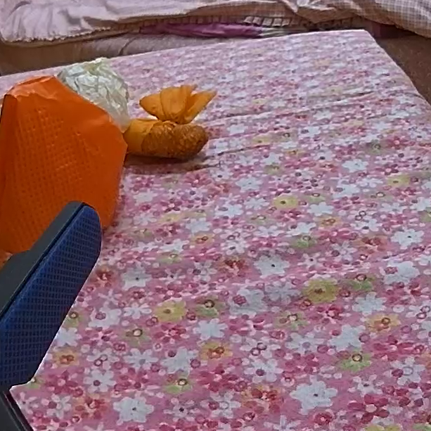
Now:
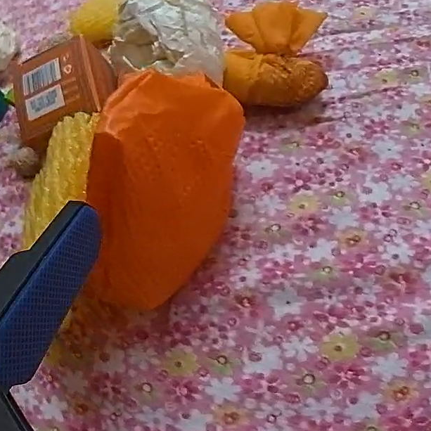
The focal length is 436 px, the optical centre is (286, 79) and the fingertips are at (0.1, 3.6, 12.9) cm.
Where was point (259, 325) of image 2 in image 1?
[109, 293]
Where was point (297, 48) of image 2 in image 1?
[190, 118]
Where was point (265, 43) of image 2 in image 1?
[164, 113]
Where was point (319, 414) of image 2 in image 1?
[139, 362]
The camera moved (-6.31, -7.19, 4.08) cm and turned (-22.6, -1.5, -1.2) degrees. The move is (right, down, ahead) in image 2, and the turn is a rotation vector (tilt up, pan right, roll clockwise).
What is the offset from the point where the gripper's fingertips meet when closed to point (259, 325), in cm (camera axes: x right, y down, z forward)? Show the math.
Same point in image 1: (109, 293)
Lens distortion: large, but it mostly cancels out here
With the camera's turn undone = (109, 293) rotated by (22.6, 1.5, 1.2) degrees = (137, 102)
Shift in y = 102 − 325 = -223 px
Pixels from centre = 102 − 79 = 23 px
Depth = (focal length × move down − pixels from centre × move ahead) ÷ shift = (436 × (-7.19) − 23 × 4.08) ÷ (-223) = (-3134.84 − 93.84) ÷ (-223) = -3228.68 ÷ (-223) = 14.5 cm
Right of the camera ≈ -1.0 cm
Down from the camera ≈ 9.3 cm
Offset = (right, down, depth) − fingertips = (-1.0, 9.3, 14.5) − (0.1, 3.6, 12.9) = (-1.1, 5.7, 1.6) cm
Would the fingertips close on that exact spot? no
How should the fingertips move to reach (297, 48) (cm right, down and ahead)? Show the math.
Same point in image 1: (190, 118)
Lens distortion: small
With the camera's turn undone = (190, 118) rotated by (22.6, 1.5, 1.2) degrees = (199, -60)
Shift in y = -60 − 48 = -108 px
Pixels from centre = -60 − 79 = -139 px
Depth = (focal length × move down − pixels from centre × move ahead) ÷ shift = (436 × (-7.19) − (-139) × 4.08) ÷ (-108) = (-3134.84 − (-567.12)) ÷ (-108) = -2567.72 ÷ (-108) = 23.8 cm
Right of the camera = (x − centre x) × depth ÷ focal length = (297 − 286) × 23.8 ÷ 436 = 0.6 cm
Down from the camera = (y − centre y) × depth ÷ focal length = (48 − 79) × 23.8 ÷ 436 = -1.7 cm
Offset = (right, down, depth) − fingertips = (0.6, -1.7, 23.8) − (0.1, 3.6, 12.9) = (0.5, -5.3, 10.9) cm
Would the fingertips close on that exact spot? no
